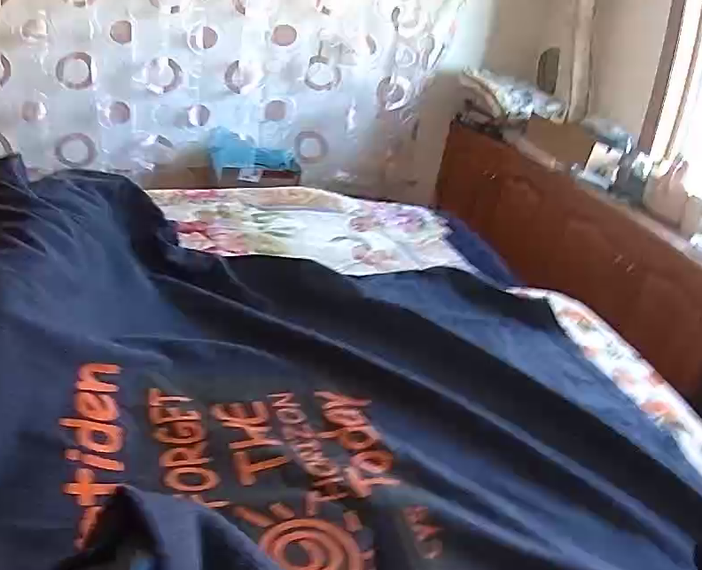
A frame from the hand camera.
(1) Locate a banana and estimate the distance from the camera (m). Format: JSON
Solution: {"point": null, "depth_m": null}
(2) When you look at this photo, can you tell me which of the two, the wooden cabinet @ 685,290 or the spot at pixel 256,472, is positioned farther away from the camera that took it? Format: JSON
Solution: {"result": "wooden cabinet @ 685,290"}
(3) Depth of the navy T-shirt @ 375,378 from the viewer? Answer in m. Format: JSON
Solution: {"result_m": 0.37}
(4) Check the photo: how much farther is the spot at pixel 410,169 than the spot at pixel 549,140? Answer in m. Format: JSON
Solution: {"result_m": 0.45}
